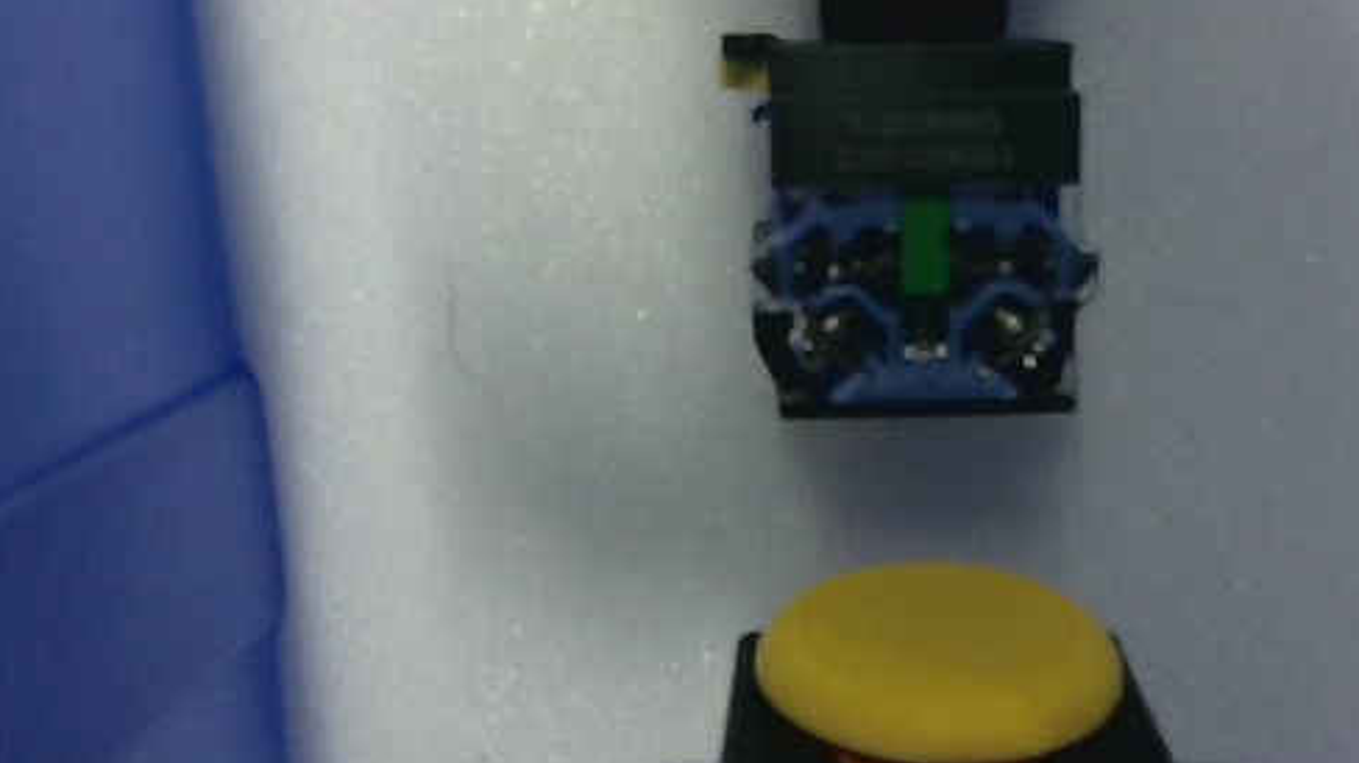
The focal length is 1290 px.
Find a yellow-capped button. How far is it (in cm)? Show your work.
Pixel: (909, 664)
Endpoints: (758, 664), (1120, 664)
Size in the image = 1120 - 758 = 362 px
Real size ≈ 3.9 cm
Depth = focal length · real size / size in the image = 1290 · 3.9 / 362 = 13.9 cm
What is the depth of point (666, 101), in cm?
16.3
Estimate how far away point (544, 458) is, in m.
0.167
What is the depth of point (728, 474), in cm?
16.8
